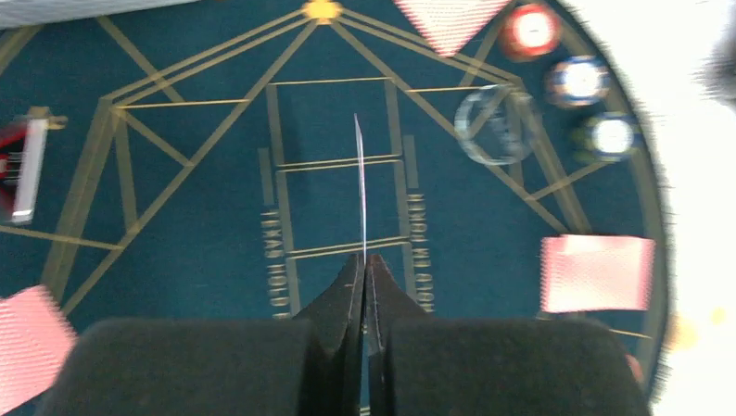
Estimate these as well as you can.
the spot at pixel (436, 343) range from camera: 33 millimeters
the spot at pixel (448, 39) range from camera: 310 millimeters
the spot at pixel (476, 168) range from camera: 317 millimeters
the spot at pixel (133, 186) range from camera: 268 millimeters
